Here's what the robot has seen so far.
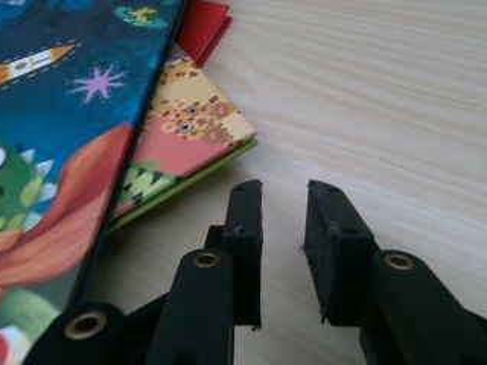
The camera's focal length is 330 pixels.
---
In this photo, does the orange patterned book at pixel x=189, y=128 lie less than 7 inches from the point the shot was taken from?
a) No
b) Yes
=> b)
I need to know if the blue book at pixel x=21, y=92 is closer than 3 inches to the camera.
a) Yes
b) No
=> b)
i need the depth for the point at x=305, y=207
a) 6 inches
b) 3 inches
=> a)
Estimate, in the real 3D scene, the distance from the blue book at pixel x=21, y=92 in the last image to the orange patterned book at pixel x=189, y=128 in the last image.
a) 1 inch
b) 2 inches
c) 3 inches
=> c)
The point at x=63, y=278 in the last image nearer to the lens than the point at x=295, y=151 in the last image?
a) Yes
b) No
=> a)
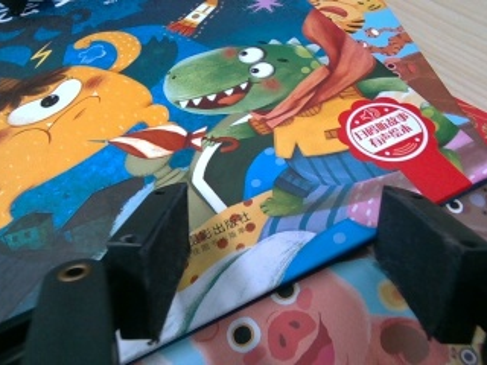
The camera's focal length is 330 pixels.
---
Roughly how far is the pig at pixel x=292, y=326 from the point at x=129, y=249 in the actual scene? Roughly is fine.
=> 2 inches
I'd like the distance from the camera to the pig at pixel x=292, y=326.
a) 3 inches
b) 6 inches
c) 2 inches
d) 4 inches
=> d)
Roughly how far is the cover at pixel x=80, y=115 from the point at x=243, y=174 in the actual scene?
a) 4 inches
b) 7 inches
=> a)
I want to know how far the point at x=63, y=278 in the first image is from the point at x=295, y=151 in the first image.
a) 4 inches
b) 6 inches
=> a)
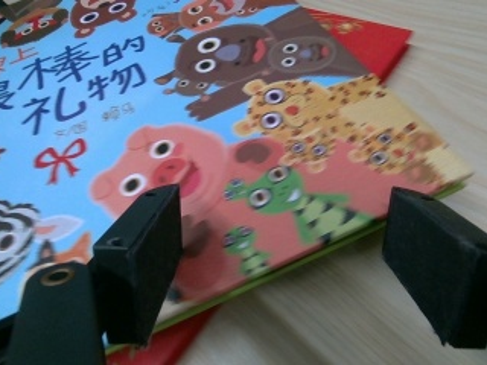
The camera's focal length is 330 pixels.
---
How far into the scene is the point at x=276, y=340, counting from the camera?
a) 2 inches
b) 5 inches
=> b)
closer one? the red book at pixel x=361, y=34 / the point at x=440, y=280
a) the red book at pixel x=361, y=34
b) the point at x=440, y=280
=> b)
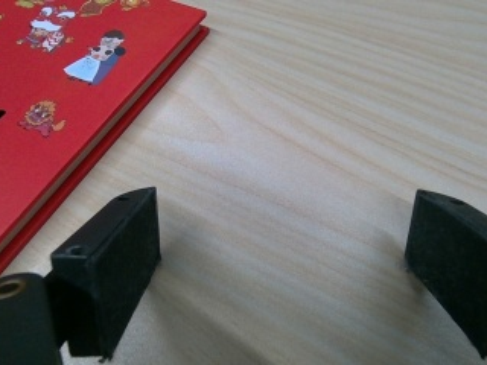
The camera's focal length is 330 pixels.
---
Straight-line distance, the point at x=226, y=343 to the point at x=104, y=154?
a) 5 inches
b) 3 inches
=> b)
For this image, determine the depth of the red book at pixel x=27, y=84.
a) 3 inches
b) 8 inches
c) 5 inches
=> c)
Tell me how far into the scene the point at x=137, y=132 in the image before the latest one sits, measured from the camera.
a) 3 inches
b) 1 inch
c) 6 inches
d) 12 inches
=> c)
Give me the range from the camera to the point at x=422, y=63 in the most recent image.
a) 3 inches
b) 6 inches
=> b)
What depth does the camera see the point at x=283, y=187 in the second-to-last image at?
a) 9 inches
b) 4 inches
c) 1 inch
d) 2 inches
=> b)
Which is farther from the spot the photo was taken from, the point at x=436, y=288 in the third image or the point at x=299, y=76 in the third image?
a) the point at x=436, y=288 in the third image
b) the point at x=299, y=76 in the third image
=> b)
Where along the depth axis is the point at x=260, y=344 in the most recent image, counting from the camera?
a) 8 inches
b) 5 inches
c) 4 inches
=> c)
